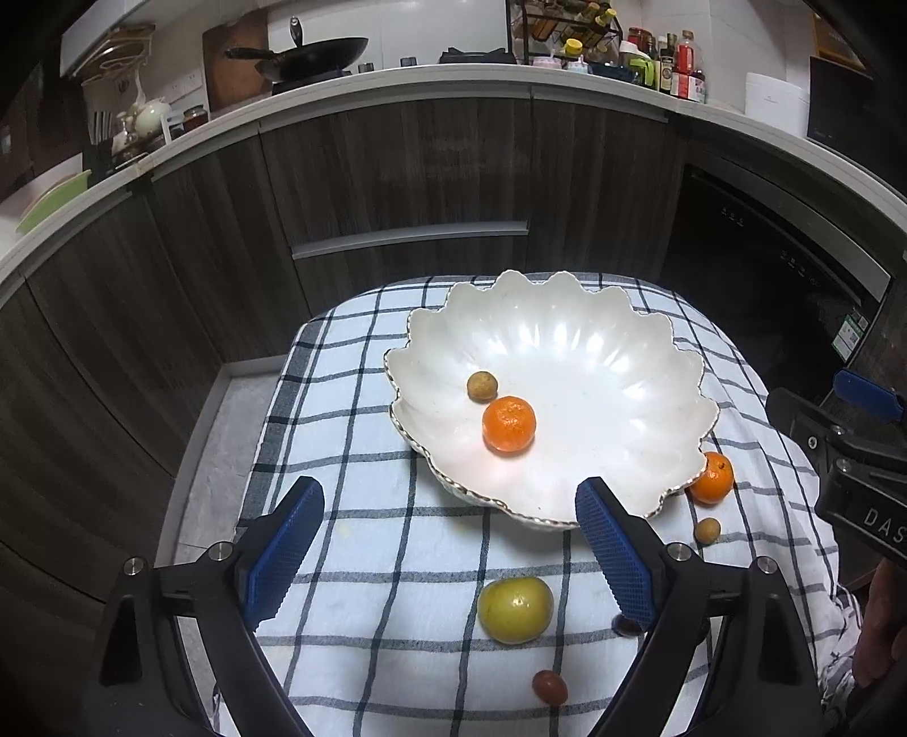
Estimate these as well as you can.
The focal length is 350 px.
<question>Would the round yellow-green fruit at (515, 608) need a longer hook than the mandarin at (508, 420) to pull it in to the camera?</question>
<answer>no</answer>
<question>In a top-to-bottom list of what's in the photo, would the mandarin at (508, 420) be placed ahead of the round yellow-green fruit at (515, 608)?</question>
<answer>yes</answer>
